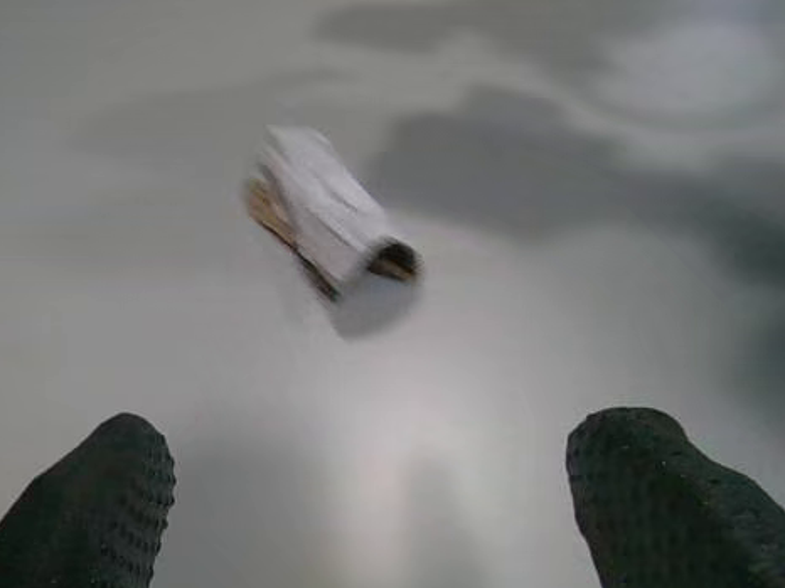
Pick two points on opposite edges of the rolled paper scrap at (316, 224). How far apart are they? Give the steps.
True span ≈ 3.6 cm
Opposite edges: (288, 247), (362, 188)
Span in the image = √((362 − 288)² + (247 − 188)²) = 95 px
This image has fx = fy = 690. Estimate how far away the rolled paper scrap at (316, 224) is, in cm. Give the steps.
Depth = focal length × true span ÷ span in the image = 690 × 3.6 ÷ 95 = 26.1 cm
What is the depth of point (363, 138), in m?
0.313
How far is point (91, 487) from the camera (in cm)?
7.6
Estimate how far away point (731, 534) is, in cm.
6.7
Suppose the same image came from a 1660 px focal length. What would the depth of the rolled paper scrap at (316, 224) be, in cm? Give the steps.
Depth = focal length × true span ÷ span in the image = 1660 × 3.6 ÷ 95 = 62.9 cm
